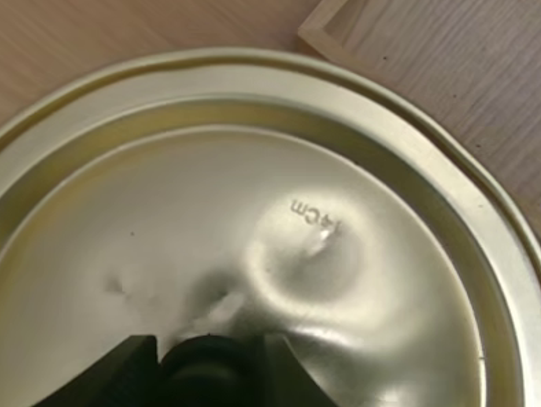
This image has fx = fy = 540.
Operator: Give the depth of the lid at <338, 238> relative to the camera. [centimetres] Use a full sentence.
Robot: Looking through the camera, the lid at <338, 238> is about 13.8 centimetres away.
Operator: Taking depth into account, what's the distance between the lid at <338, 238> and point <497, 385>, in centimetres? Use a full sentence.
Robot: The real-world distance between the lid at <338, 238> and point <497, 385> is approximately 5.4 centimetres.
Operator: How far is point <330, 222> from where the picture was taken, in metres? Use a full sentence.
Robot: Looking through the camera, point <330, 222> is about 0.138 metres away.
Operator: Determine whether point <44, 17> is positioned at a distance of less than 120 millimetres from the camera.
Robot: nope
